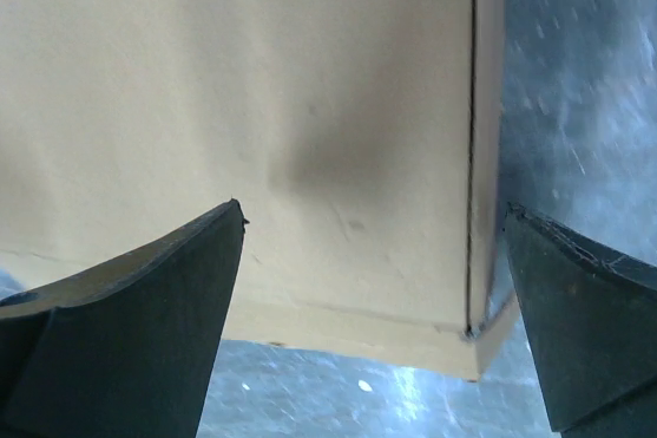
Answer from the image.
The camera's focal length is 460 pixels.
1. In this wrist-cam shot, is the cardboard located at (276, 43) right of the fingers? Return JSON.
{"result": false}
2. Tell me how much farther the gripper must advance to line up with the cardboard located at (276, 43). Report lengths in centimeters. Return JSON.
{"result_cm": 3.5}
